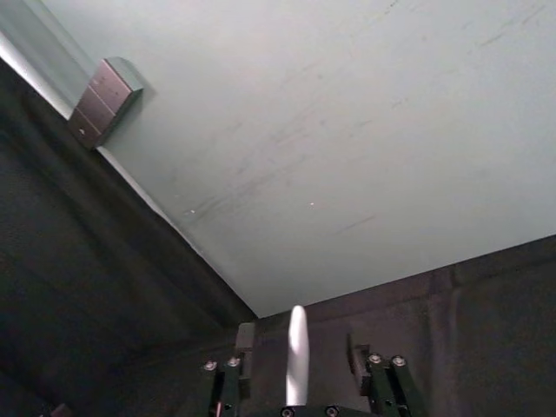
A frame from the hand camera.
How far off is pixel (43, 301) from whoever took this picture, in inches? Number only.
32.4

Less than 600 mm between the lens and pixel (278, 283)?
no

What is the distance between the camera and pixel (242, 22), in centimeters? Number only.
62.2

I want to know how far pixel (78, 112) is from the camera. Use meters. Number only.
0.843

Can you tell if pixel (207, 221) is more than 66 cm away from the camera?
yes

